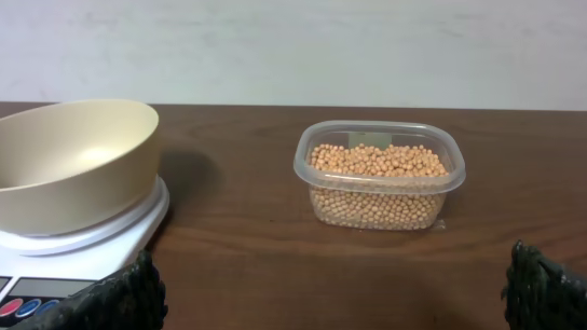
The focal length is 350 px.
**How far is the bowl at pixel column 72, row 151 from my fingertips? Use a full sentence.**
The straight-line distance between the gripper tips and the bowl at pixel column 72, row 151 is 15.4 in.

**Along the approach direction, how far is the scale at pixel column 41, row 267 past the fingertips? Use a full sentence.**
The fingertips would draw level with the scale at pixel column 41, row 267 after a forward move of 5.8 in.

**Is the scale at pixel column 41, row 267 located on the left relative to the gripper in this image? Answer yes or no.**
Yes.

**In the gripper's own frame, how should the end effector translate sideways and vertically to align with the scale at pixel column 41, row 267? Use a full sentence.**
It's 9.2 in left and 4.9 in down in the gripper's frame.

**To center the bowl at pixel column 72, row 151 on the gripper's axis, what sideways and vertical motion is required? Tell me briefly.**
The gripper should go 10.8 in left and 2.9 in down.

